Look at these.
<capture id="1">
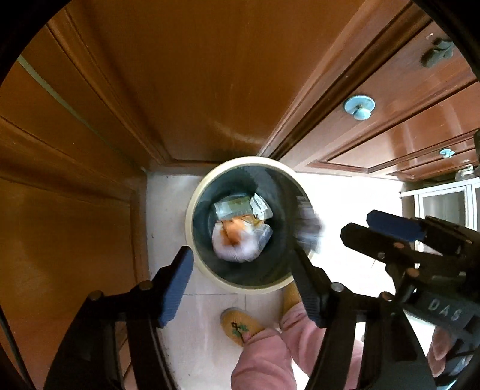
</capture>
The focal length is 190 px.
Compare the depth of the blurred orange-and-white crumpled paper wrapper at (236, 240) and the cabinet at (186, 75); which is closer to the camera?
the cabinet
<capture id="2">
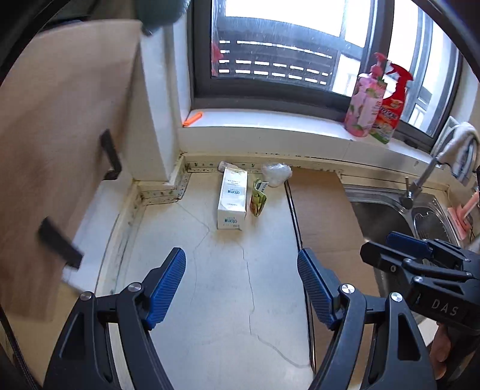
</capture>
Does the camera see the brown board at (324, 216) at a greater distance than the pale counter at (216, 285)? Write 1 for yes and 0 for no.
1
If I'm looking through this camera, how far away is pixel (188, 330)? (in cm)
23.4 cm
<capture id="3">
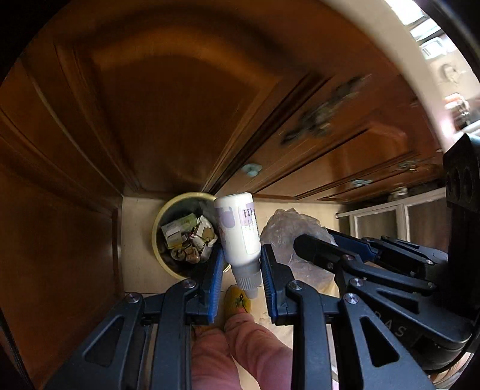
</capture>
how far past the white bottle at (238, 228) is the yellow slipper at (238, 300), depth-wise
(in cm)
55.5 cm
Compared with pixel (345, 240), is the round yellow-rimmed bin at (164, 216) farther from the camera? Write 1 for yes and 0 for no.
1
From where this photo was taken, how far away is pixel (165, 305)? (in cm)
6.3 cm
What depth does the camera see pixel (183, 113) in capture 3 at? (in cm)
19.6 cm
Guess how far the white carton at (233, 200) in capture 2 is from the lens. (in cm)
35.1 cm
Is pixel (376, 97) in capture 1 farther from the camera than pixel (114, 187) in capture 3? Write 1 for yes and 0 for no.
0
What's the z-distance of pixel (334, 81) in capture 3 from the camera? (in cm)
13.1 cm
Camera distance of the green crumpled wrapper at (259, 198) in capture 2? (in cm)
34.9 cm
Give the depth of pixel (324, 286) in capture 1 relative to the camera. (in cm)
7.3 cm
